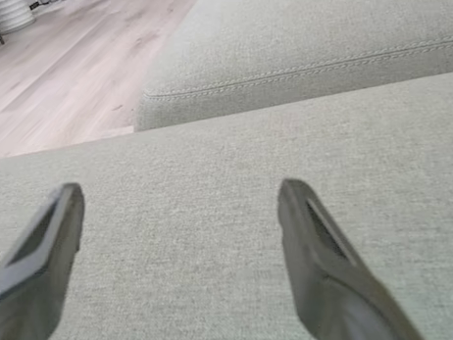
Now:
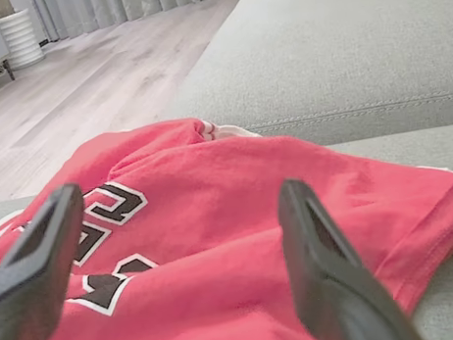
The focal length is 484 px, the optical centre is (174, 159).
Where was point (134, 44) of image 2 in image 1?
[127, 5]
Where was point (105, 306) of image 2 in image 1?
hidden
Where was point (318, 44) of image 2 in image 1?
out of view
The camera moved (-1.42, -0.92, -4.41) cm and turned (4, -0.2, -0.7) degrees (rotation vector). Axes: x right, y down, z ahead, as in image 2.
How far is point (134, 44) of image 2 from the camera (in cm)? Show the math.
Same point in image 1: (127, 5)
Lens distortion: small
With the camera's turn undone = (127, 5) rotated by (-4, 0.2, 0.7) degrees = (131, 41)
Disparity in x = 131 - 134 = -3 px, too small to triangulate
Depth ≈ 283.9 cm
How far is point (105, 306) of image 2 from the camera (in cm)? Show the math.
Same point in image 1: hidden, so can't triangulate
Depth ≈ 21.8 cm
